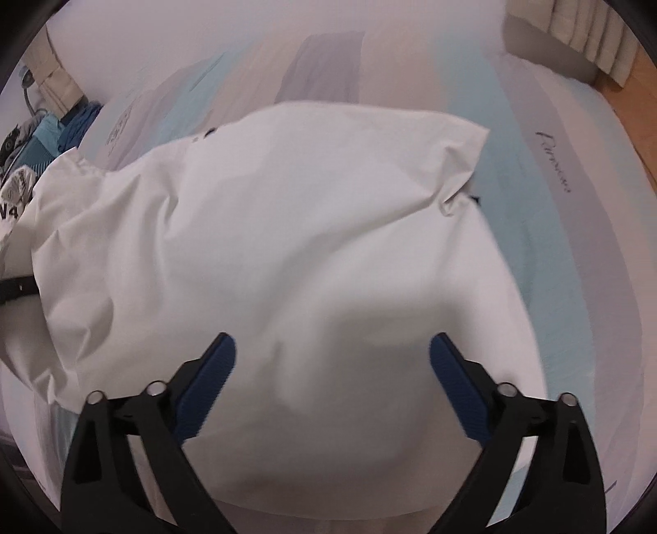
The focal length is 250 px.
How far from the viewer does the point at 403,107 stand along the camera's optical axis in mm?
302

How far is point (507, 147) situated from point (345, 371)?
0.350m

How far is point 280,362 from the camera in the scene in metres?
0.169

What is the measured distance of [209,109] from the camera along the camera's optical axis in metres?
0.356

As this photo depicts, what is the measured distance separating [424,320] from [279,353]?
104 millimetres

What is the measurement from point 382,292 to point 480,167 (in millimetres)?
214

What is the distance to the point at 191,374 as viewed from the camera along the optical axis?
0.227 feet

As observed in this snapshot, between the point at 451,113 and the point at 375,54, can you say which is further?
the point at 375,54

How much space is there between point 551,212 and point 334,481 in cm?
35.2

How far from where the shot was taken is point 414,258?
180mm

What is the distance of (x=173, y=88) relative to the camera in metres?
0.436

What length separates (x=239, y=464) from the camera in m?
0.131

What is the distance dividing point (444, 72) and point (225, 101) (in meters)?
0.406

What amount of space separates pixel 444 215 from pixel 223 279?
0.187 m

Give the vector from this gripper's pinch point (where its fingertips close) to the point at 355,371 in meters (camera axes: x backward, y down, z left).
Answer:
(-0.031, 0.032, -0.012)

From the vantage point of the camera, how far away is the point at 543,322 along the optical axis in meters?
0.172

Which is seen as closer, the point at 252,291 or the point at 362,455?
the point at 362,455

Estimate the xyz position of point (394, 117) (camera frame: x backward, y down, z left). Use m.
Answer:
(-0.188, -0.130, -0.050)

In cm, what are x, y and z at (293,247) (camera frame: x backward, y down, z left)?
(-18.7, -1.5, 3.1)

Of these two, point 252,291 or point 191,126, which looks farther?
point 191,126

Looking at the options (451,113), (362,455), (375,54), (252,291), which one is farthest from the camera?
(375,54)

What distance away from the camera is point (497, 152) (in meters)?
0.263

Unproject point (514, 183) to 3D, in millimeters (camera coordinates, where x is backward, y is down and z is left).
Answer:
(-242, -103, -218)

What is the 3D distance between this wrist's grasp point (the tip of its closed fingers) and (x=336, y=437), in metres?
0.078

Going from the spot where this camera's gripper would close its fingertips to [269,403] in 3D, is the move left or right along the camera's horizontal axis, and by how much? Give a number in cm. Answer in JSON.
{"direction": "left", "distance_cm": 4.8}

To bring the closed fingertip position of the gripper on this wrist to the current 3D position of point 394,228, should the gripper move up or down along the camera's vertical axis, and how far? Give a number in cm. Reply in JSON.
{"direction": "up", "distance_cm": 6.7}

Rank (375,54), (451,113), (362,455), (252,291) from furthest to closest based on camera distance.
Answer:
(375,54) → (451,113) → (252,291) → (362,455)
